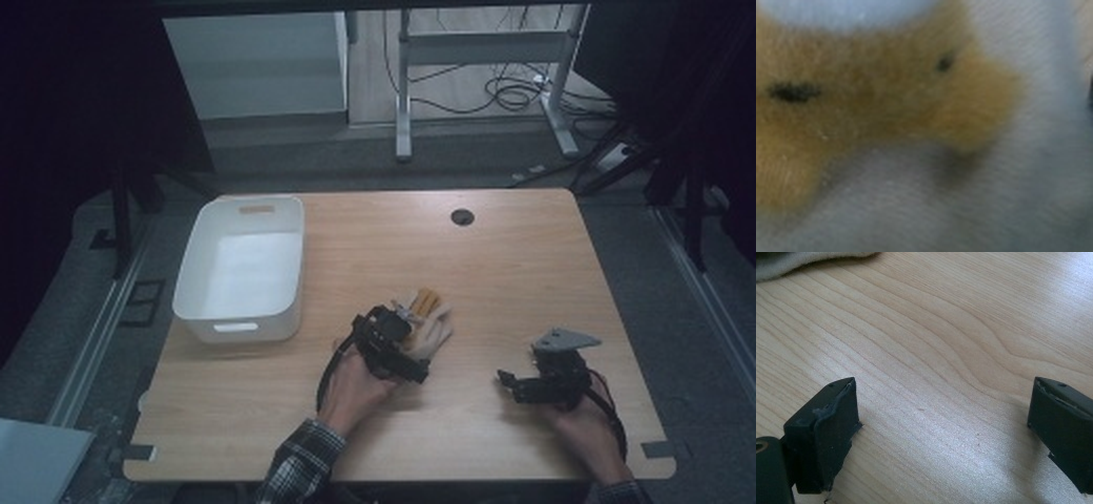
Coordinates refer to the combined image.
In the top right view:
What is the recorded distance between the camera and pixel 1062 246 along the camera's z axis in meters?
0.10

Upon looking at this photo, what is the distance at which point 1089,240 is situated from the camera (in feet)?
0.33

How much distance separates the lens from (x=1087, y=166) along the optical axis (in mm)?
96

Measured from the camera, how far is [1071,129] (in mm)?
98
